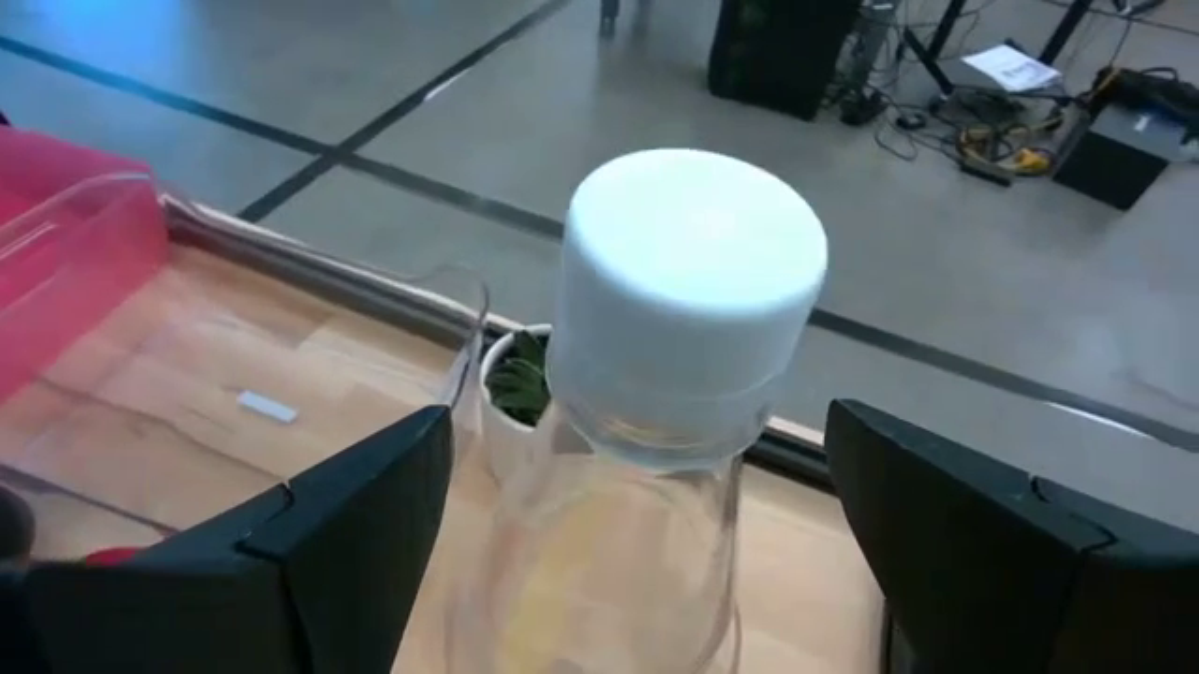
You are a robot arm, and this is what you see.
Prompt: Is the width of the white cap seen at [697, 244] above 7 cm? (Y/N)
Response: N.

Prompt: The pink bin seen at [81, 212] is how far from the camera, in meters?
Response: About 0.359 m from the camera.

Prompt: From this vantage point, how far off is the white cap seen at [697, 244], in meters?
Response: It's roughly 0.065 m from the lens.

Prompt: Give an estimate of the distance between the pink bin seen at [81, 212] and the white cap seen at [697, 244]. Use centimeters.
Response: Roughly 43.6 cm in a straight line.

